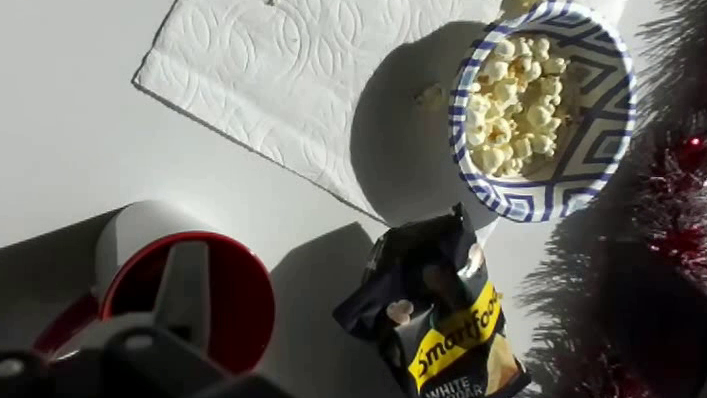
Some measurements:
Which is more close to camera, pixel (x=107, y=98) or pixel (x=8, y=364)?
Answer:
pixel (x=8, y=364)
Please determine how far apart pixel (x=501, y=139) and pixel (x=8, y=364) are. Round it.
Answer:
about 45 cm
Need depth of pixel (x=258, y=170) from the camera. Round it.
Answer:
about 47 cm
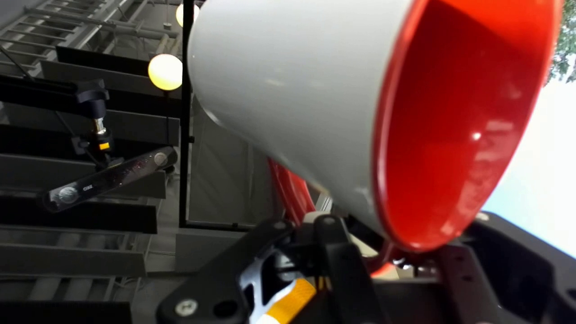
Which is more close to camera, pixel (x=189, y=292) or pixel (x=530, y=204)?
Answer:
pixel (x=189, y=292)
Please determine how far apart pixel (x=227, y=178) and pixel (x=478, y=289) are. Round it.
Answer:
about 249 cm
Need depth of pixel (x=516, y=267) from the camera. Round it.
Answer:
about 11 cm
